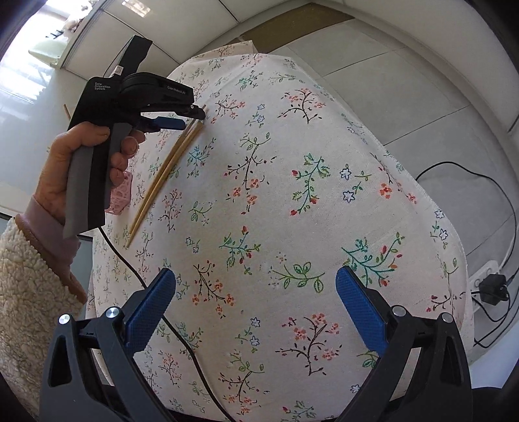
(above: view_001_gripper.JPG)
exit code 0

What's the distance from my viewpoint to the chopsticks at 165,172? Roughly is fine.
The camera is 26 cm from the chopsticks at 165,172.
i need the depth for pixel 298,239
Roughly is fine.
Approximately 15 cm.
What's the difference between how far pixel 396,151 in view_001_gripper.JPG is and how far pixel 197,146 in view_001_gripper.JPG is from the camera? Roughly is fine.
I'd say 10 cm.
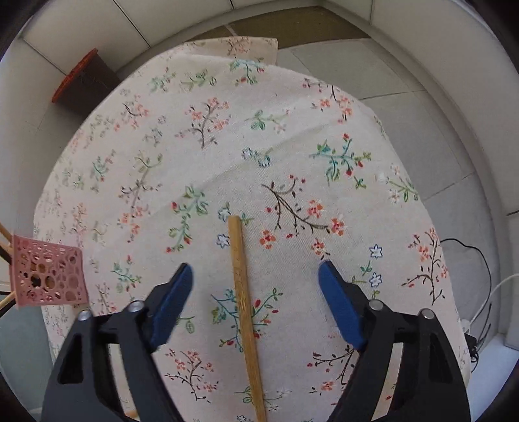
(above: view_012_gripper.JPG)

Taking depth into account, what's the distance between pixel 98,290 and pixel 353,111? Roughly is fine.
Around 30 cm.
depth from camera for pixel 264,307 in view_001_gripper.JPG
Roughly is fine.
Close to 15 cm.
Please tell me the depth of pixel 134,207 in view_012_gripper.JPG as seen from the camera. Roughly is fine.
It's about 16 cm away.
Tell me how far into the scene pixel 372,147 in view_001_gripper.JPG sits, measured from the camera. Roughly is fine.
Looks like 16 cm.
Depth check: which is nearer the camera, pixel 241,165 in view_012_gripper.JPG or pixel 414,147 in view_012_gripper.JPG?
Should be pixel 241,165 in view_012_gripper.JPG.
